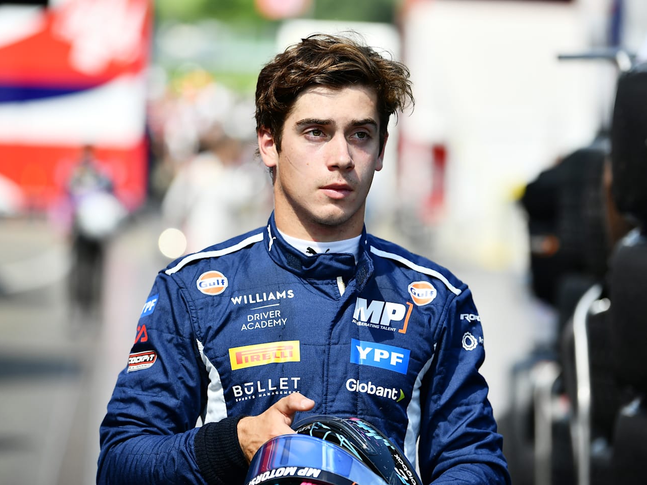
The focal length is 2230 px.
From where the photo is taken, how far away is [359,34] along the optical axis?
6.66 metres

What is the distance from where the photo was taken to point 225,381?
18.4ft

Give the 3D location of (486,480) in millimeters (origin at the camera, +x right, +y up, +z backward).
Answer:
(395, -579, -5416)

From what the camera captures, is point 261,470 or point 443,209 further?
point 443,209

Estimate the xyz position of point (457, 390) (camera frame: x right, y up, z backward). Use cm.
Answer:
(34, -37, -565)

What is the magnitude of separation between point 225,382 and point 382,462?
26.4 inches

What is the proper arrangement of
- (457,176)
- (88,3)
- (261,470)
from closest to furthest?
(261,470) → (88,3) → (457,176)

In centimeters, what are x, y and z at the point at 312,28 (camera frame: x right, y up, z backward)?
(-29, 547, -5691)

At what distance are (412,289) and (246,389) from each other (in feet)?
1.84

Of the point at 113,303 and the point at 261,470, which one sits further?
the point at 113,303

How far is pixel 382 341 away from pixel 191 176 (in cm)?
1924

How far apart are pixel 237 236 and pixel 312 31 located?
47.3 m

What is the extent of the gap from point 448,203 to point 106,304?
29.6 m

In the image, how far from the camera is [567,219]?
539 inches

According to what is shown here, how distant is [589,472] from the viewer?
9.78 meters

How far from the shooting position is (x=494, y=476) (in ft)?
18.0

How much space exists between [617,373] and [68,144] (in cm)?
3902

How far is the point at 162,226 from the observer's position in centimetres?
2974

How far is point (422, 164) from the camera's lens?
62.2 meters

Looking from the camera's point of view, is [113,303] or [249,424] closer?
[249,424]

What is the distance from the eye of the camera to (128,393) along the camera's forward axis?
557 centimetres

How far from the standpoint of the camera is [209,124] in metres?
26.9

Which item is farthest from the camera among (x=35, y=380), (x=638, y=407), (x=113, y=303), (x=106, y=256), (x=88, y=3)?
(x=88, y=3)
